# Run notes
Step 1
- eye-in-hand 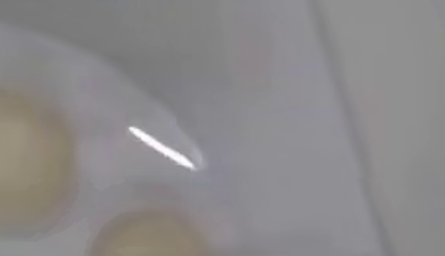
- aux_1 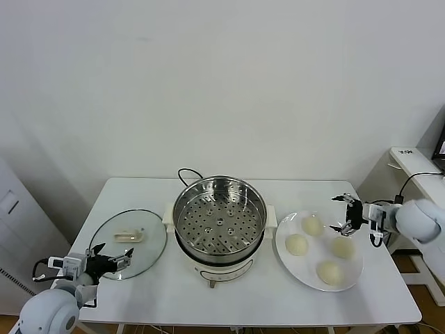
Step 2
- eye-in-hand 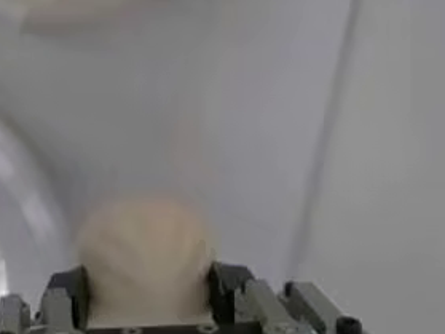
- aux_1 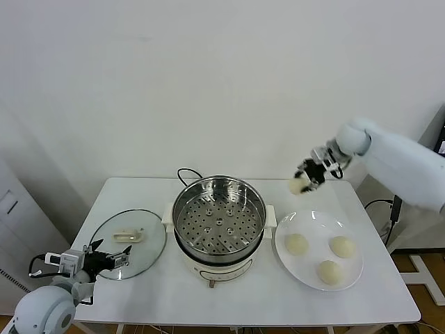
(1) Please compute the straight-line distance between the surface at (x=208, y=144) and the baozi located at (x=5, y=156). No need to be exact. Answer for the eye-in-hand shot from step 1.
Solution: 164 millimetres
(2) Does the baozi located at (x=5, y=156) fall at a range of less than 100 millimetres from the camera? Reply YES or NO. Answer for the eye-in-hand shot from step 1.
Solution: NO
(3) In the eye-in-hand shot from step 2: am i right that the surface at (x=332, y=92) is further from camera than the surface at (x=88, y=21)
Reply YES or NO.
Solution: YES
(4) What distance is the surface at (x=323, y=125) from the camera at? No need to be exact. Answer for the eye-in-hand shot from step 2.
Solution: 551 millimetres
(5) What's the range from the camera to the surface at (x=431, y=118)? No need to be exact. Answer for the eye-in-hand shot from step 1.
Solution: 490 millimetres
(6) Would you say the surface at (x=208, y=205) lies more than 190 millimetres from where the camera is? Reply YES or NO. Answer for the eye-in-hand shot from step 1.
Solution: YES
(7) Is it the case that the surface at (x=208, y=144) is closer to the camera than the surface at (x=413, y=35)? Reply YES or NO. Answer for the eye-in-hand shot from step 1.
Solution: YES
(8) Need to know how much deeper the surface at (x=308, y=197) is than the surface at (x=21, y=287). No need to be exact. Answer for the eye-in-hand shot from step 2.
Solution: 153 millimetres
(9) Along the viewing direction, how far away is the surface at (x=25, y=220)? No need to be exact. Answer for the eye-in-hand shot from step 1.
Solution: 314 millimetres
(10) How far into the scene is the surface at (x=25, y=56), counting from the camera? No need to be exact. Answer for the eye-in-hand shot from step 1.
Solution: 342 millimetres
